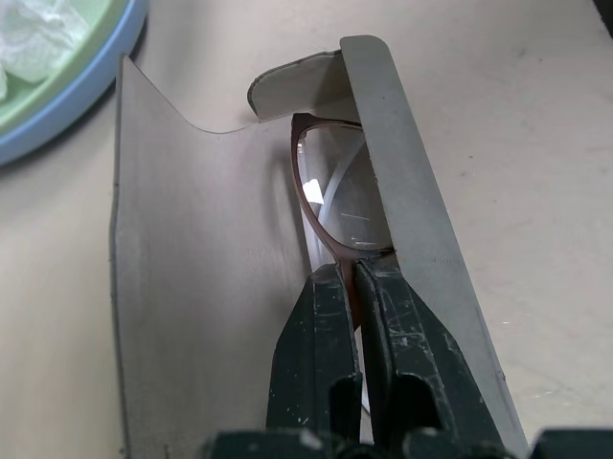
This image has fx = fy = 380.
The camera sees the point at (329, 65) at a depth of 14.6 cm.
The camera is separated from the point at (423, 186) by 11.6 cm.
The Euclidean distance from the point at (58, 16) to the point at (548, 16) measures 20.8 cm.
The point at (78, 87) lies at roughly 16.8 cm from the camera.
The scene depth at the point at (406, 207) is 11.3 cm.
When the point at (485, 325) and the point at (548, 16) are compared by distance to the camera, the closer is the point at (485, 325).
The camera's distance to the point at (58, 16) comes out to 16.6 cm.
